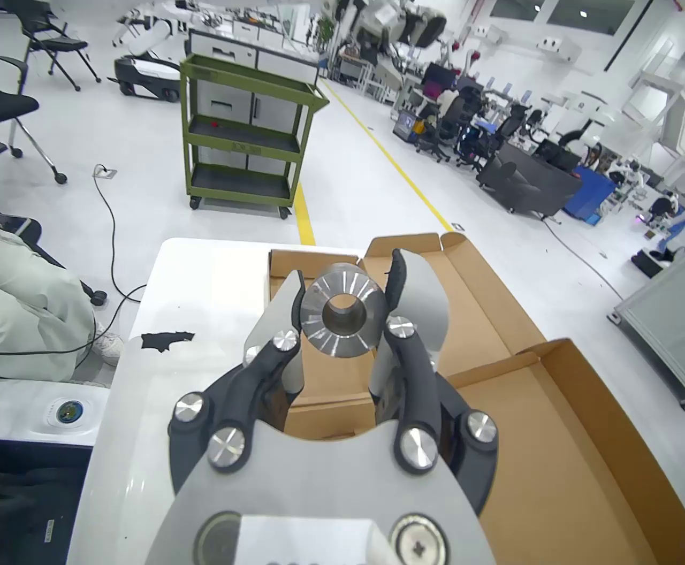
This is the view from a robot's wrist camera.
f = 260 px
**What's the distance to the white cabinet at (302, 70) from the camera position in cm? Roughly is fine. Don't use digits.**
One hundred thirty-nine centimetres

